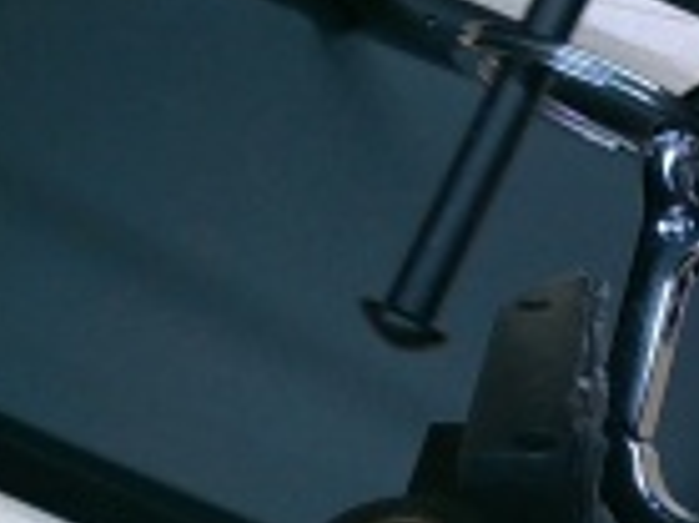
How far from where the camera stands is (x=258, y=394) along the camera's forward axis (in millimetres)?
304

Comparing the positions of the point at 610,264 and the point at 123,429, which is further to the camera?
the point at 123,429

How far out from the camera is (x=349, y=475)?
296 millimetres

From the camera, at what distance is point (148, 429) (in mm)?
313

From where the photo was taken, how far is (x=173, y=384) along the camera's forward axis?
0.31 meters

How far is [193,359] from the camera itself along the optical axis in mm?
310

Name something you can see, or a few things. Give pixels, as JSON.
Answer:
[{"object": "key ring", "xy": [555, 77]}, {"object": "short peg", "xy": [480, 158]}]

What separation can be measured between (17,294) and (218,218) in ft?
0.20

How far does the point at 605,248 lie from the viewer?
0.28 meters

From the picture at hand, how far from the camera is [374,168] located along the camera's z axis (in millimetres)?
299

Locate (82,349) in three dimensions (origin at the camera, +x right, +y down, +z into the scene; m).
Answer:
(-0.069, 0.024, 0.320)

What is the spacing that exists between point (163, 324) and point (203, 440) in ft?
0.11

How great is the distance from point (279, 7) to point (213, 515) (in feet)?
0.45

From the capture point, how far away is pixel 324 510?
29.7 cm

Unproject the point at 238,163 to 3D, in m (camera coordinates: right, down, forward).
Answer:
(-0.027, -0.026, 0.310)

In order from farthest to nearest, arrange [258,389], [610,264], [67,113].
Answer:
1. [67,113]
2. [258,389]
3. [610,264]

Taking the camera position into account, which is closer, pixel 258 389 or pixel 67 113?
pixel 258 389

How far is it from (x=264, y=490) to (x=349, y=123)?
0.10m
